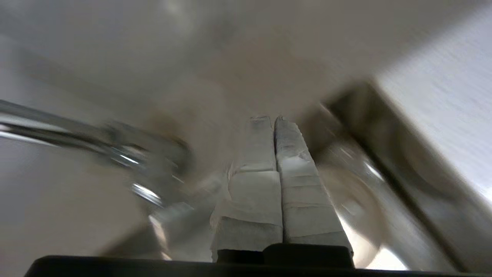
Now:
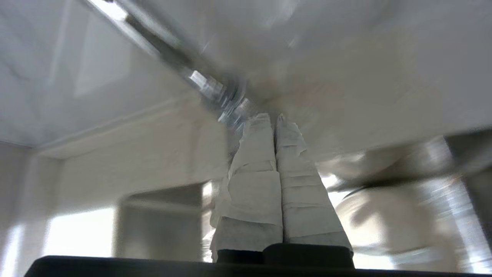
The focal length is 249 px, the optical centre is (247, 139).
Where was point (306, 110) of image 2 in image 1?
[201, 137]
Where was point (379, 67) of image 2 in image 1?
[244, 82]
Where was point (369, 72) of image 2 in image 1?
[238, 89]
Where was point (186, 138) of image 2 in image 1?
[108, 201]
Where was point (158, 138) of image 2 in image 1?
[80, 212]
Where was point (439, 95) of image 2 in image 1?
[290, 90]
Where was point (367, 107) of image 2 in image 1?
[245, 117]
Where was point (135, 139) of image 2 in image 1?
[58, 222]
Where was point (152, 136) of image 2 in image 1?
[75, 212]
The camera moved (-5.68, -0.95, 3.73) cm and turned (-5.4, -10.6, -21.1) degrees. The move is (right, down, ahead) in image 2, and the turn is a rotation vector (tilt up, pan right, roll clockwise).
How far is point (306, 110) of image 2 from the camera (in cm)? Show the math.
Same point in image 1: (201, 137)
Lens distortion: small
Without the rotation = (201, 137) rotated by (5.4, 10.6, 21.1) degrees = (254, 106)
Disparity in x = 254 − 306 = -52 px
Pixels from centre = 254 − 247 = 7 px
Depth = (focal length × move right − pixels from centre × move ahead) ÷ disparity = (249 × (-5.68) − 7 × 3.73) ÷ (-52) = (-1414.32 − 26.11) ÷ (-52) = -1440.43 ÷ (-52) = 27.7 cm
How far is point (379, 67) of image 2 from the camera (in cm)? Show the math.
Same point in image 1: (244, 82)
Lens distortion: small
Without the rotation = (244, 82) rotated by (5.4, 10.6, 21.1) degrees = (316, 67)
Disparity in x = 316 − 379 = -63 px
Pixels from centre = 316 − 247 = 69 px
Depth = (focal length × move right − pixels from centre × move ahead) ÷ disparity = (249 × (-5.68) − 69 × 3.73) ÷ (-63) = (-1414.32 − 257.37) ÷ (-63) = -1671.69 ÷ (-63) = 26.5 cm
